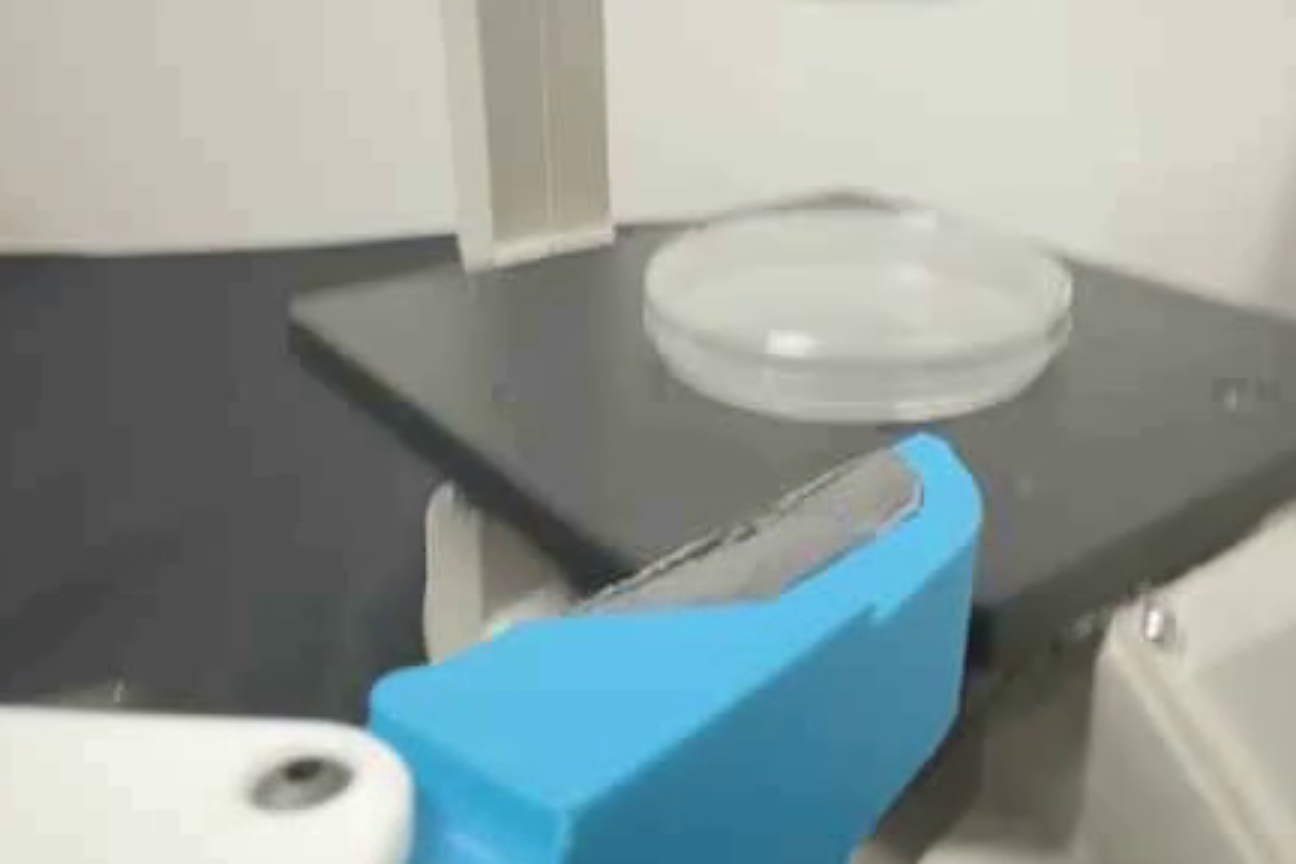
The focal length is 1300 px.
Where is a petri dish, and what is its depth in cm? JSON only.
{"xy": [802, 313], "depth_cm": 25.5}
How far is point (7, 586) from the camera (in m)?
0.489
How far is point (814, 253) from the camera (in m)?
0.289
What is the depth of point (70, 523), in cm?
53.2
